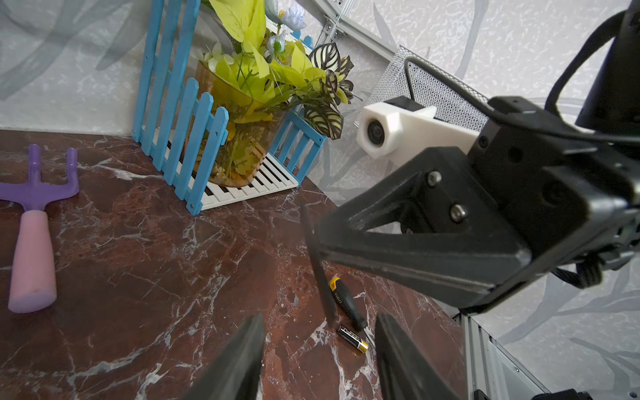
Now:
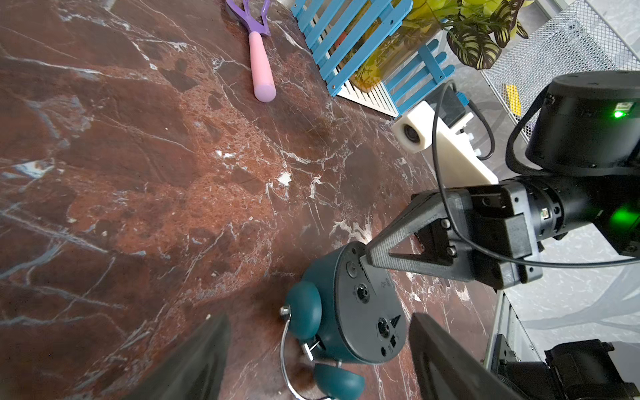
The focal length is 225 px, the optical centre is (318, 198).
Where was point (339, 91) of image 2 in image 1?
[201, 206]
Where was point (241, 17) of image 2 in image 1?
[12, 199]
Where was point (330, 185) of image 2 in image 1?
[181, 366]
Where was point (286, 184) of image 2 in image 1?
out of view
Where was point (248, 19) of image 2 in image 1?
[28, 193]
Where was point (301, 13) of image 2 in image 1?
[142, 136]
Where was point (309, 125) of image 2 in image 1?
[145, 286]
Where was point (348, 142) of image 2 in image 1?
[222, 266]
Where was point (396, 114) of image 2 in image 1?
[296, 184]
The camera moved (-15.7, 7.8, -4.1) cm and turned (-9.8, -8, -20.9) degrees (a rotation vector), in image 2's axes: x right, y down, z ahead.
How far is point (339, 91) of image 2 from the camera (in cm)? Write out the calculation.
In image 1: (201, 206)
Lens distortion: small, but non-square pixels can throw off triangulation
Depth ≈ 41.2 cm
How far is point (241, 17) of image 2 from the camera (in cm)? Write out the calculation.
In image 1: (12, 199)
Lens distortion: small, but non-square pixels can throw off triangulation
Depth ≈ 30.6 cm
